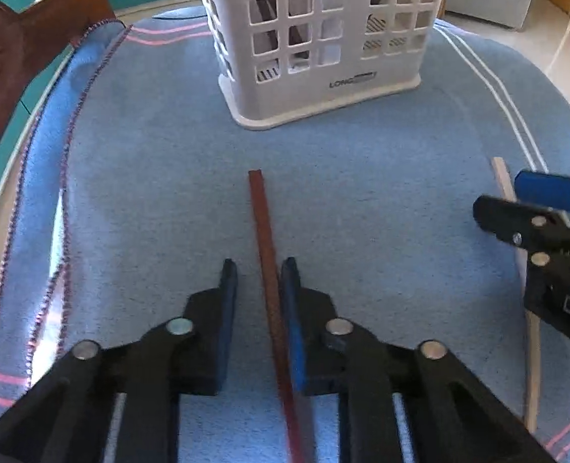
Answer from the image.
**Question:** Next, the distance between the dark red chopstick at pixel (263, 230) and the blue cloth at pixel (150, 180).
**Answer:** Roughly 0.066 m

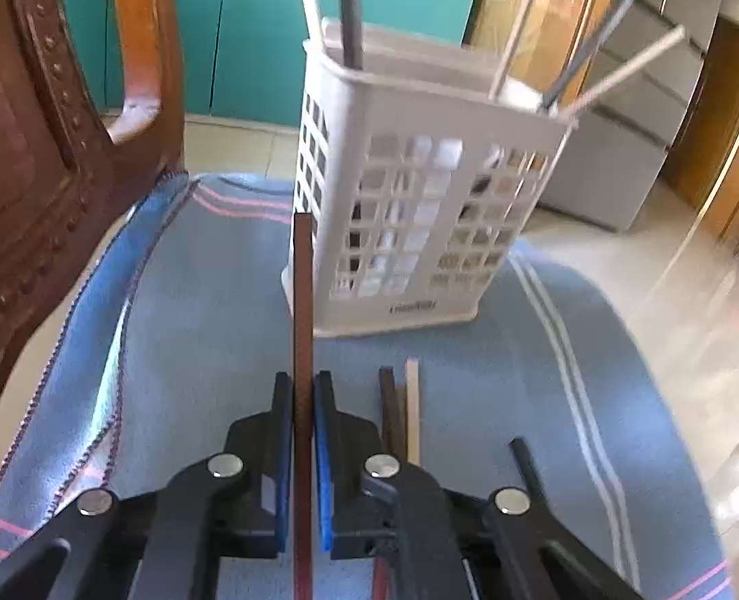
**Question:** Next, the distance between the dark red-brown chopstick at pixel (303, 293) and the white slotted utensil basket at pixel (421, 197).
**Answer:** Roughly 0.101 m

